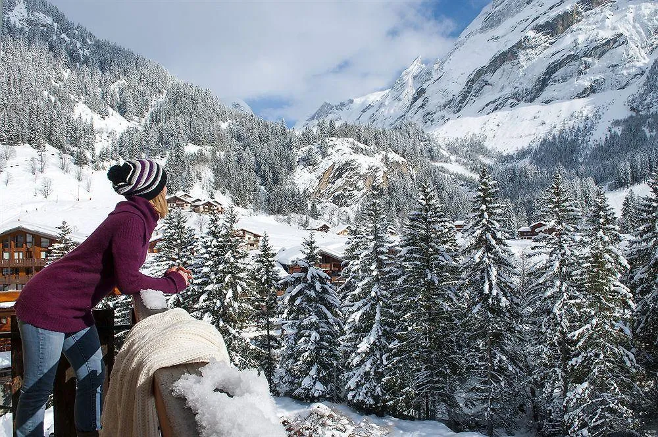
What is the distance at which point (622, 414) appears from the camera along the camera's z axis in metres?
16.0

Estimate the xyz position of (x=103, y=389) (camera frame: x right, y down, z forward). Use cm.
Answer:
(-155, 118, 262)

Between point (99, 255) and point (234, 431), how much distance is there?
6.65ft

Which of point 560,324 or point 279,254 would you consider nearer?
point 560,324

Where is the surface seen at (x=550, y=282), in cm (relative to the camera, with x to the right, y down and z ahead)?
(998, 286, 1712)

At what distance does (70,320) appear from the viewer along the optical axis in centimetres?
240

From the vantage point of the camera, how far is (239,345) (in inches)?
770

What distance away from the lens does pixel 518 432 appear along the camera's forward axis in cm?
1920

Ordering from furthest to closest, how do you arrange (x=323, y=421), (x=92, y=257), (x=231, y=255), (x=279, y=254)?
(x=279, y=254) → (x=231, y=255) → (x=323, y=421) → (x=92, y=257)

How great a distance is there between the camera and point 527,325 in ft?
60.0

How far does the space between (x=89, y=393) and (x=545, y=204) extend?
1832 cm

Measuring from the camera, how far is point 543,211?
17.0 meters

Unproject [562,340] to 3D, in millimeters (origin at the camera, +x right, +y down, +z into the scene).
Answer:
(10425, 5455, 16984)

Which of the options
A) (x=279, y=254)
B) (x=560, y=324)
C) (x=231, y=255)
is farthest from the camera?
(x=279, y=254)

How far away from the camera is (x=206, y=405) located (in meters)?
0.81

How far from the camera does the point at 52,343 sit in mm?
2359

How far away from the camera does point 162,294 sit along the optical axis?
7.13 ft

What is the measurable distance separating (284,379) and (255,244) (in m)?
46.1

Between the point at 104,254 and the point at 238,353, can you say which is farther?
the point at 238,353

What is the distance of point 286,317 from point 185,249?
8.23m

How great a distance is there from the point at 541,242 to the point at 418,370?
8428mm

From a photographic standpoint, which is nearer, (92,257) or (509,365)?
(92,257)

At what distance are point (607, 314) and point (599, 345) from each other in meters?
1.44
